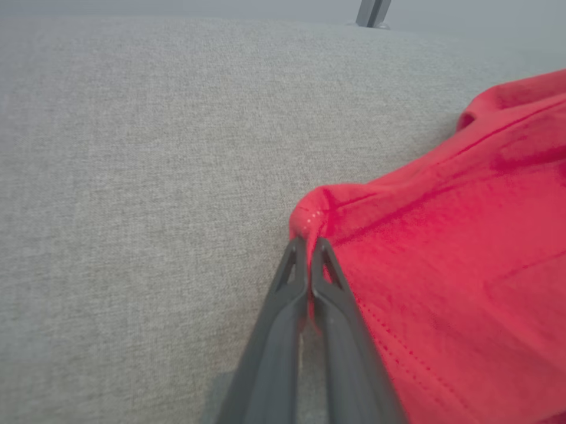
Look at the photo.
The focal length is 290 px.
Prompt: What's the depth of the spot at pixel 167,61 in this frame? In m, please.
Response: Approximately 0.201 metres.

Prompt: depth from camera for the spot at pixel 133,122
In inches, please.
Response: Approximately 6.4 inches.

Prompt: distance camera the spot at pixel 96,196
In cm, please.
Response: Approximately 13.3 centimetres.

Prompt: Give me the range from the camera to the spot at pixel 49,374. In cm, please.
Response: Approximately 9.6 centimetres.

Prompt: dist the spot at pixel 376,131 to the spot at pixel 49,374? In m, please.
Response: Approximately 0.192 metres.

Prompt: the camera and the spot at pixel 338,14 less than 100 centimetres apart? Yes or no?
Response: Yes.

